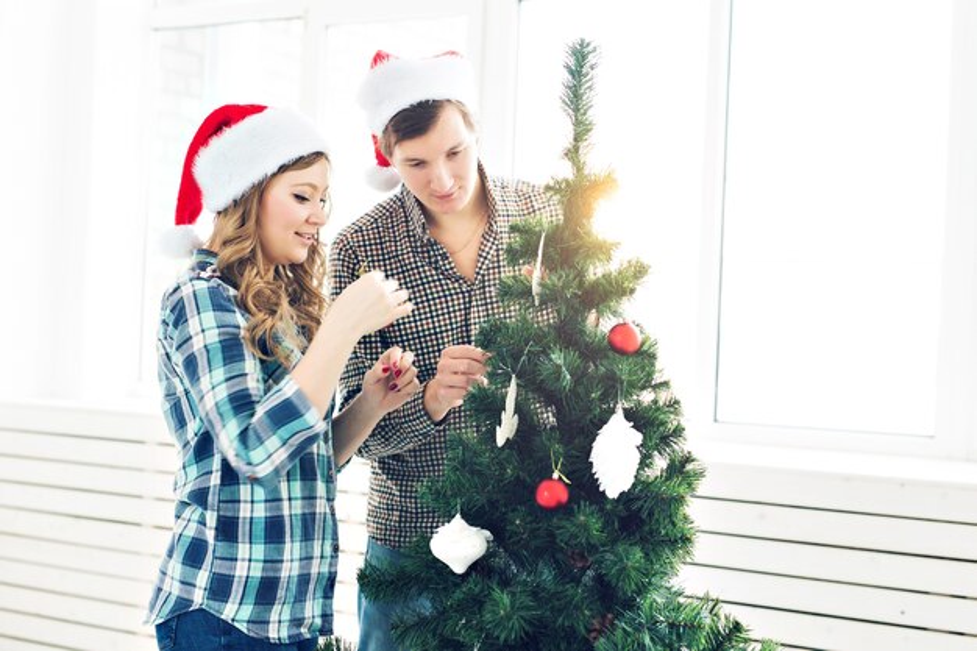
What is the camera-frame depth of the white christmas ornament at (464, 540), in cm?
125.6
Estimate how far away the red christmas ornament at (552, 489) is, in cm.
124.1
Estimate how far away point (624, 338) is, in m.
1.278
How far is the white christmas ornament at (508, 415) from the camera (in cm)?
128.3
